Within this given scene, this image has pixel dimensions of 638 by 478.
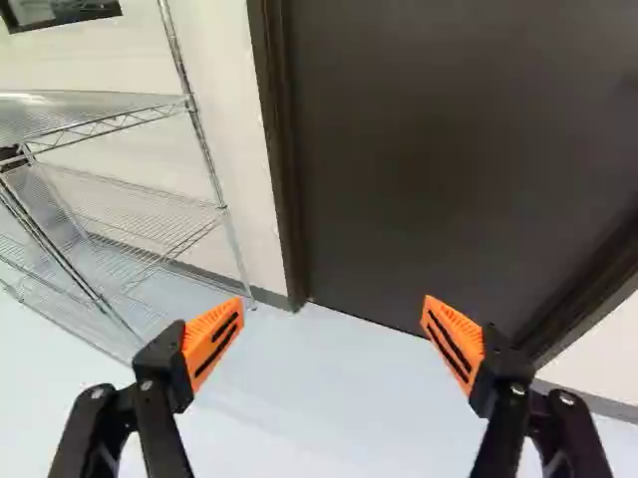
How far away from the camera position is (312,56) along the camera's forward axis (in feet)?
1.866

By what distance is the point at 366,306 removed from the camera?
1058 mm

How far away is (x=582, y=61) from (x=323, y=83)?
517 millimetres

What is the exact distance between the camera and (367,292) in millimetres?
998

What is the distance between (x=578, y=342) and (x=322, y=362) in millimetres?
857

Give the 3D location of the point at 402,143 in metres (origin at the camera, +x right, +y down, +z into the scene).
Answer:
(0.190, -0.269, 0.610)

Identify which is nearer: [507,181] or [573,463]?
[573,463]

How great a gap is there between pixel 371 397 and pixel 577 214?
2.714ft

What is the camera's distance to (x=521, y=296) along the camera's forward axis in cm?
74.8

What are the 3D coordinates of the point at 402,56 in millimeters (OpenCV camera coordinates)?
(161, -418, 510)

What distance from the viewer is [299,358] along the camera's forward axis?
3.192 feet

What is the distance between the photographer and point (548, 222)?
0.589m

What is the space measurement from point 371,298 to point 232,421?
669mm

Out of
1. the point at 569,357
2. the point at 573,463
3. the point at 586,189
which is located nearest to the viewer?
the point at 573,463

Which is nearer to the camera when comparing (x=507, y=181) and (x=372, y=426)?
(x=507, y=181)

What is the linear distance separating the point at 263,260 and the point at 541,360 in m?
1.080

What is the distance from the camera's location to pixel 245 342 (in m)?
1.022

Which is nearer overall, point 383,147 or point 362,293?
point 383,147

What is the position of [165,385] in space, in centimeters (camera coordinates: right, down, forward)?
(-7.2, 6.1, 10.5)

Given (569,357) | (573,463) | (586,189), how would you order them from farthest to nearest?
1. (569,357)
2. (586,189)
3. (573,463)

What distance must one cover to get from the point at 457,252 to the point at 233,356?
930mm

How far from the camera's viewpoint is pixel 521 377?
10.2 centimetres

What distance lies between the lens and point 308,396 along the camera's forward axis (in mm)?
867
